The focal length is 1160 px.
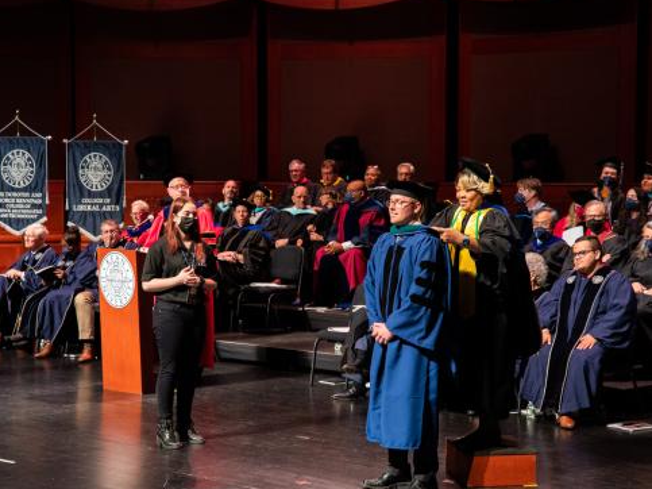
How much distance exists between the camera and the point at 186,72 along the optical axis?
1608 cm

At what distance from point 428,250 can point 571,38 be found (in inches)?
368

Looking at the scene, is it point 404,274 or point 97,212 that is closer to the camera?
point 404,274

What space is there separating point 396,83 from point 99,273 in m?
7.56

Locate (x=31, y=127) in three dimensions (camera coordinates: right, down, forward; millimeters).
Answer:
(-4019, -1595, 15921)

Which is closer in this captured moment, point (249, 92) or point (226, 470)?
point (226, 470)

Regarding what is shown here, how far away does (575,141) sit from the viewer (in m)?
14.1

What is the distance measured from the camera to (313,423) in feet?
24.4

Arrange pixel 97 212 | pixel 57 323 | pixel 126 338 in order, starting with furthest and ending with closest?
pixel 97 212 → pixel 57 323 → pixel 126 338

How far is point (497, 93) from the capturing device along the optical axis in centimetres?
1474

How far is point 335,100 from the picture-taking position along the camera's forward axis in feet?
51.5

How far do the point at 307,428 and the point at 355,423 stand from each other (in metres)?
0.35

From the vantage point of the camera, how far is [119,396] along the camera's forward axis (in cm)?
833

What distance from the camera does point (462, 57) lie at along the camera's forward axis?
49.2 ft

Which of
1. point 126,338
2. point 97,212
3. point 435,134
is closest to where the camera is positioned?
point 126,338

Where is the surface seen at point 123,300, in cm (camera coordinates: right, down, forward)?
(-149, 41, 856)

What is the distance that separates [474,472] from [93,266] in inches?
220

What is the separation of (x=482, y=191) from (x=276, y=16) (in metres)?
10.4

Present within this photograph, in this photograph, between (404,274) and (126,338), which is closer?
(404,274)

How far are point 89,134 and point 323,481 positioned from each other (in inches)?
430

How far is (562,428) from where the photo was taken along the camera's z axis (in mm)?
7354

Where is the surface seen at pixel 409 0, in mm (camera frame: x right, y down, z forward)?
(1113, -3239, 15361)

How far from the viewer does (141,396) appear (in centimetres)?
834
